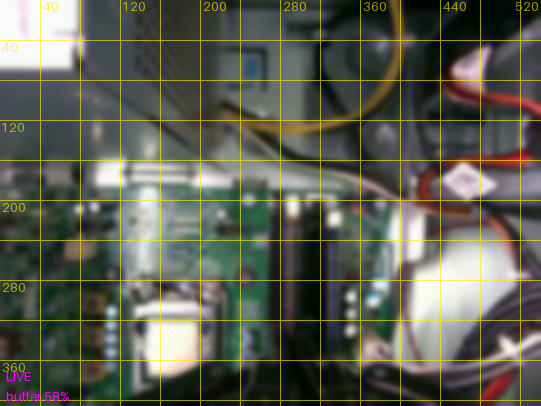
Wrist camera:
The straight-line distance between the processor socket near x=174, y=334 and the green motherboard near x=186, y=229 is 2.2 inches.
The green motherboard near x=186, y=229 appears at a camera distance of 7.3 inches.
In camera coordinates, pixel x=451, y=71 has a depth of 5.4 inches.
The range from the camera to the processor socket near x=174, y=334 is 7.1 inches.
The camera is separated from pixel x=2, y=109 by 2.6 inches.
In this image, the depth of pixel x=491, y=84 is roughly 5.3 inches.
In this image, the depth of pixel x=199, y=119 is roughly 4.8 inches.
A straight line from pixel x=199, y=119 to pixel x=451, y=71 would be 4.1 inches long.
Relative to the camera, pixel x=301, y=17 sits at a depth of 7.7 inches.
